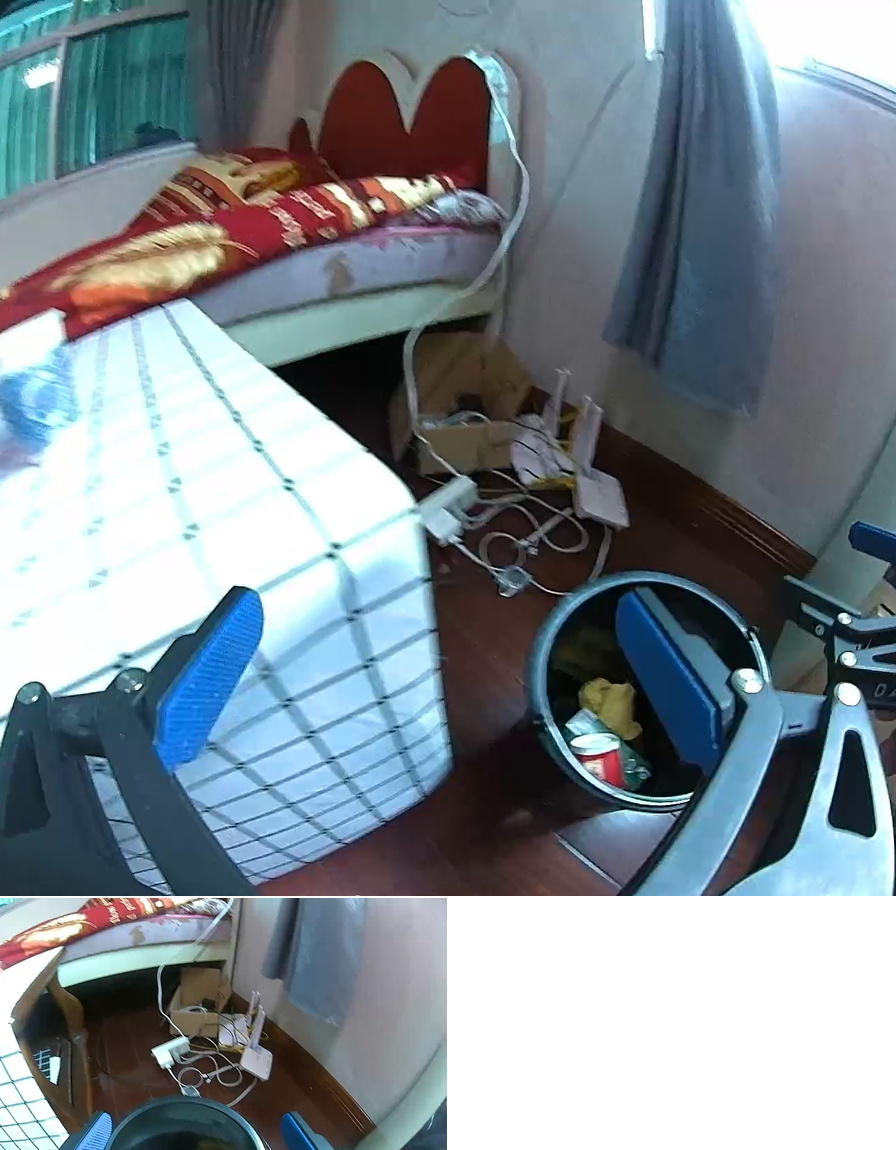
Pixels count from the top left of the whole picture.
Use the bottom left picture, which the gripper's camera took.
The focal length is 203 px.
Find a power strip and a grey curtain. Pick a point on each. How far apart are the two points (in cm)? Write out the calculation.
Power strip: at (170, 1051), depth ≈ 71.1 cm
Grey curtain: at (315, 924), depth ≈ 34.2 cm
Difference across the image ≈ 47.2 cm
Depth difference = 71.1 - 34.2 = 36.9 cm
Straight-line distance = √(difference across the image² + depth difference²) = √(47.2² + 36.9²) = 59.9 cm
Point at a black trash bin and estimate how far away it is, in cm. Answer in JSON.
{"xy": [183, 1102], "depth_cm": 33.3}
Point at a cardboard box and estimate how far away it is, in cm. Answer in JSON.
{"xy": [193, 1014], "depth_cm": 78.9}
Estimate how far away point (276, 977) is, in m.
0.552
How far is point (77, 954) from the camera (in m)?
0.591
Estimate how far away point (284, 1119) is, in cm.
10.0
